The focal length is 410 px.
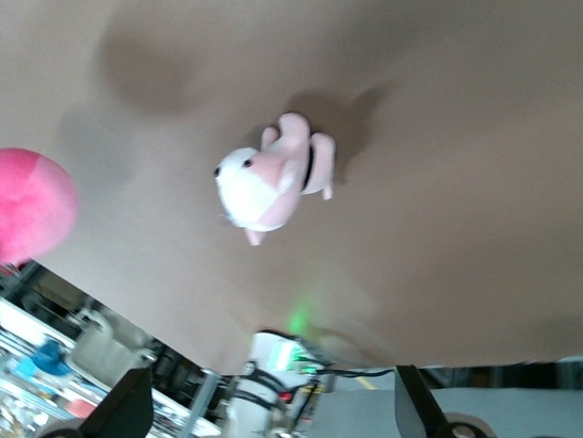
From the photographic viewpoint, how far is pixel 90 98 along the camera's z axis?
71.9cm

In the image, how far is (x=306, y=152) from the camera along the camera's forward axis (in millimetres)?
561

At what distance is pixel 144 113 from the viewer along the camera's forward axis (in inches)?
27.47

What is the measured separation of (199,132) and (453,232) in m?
0.442

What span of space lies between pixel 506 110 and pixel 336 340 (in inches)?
30.21

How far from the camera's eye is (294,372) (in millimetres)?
1144

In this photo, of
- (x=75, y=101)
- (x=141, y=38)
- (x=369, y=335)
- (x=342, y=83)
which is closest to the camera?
(x=342, y=83)

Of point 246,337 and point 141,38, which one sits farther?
point 246,337

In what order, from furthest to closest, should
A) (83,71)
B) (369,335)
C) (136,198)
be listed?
1. (369,335)
2. (136,198)
3. (83,71)

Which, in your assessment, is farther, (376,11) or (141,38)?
(141,38)

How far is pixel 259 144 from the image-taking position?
655 millimetres

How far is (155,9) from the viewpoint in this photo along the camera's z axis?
1.784ft

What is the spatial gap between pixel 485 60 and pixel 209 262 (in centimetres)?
75.0

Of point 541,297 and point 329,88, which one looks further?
point 541,297

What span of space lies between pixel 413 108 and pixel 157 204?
1.942ft

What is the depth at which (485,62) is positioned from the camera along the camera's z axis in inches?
17.52

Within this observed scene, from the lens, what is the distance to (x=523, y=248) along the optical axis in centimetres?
62.1

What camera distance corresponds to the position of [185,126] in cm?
68.6

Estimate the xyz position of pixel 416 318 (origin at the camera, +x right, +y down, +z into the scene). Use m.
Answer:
(0.265, 0.211, 0.868)

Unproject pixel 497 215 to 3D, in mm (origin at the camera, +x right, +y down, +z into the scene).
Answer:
(300, -5, 593)

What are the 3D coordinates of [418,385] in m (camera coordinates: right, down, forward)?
(0.040, 0.053, 0.129)

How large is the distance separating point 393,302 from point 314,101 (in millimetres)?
479

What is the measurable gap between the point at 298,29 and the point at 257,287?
0.661 meters
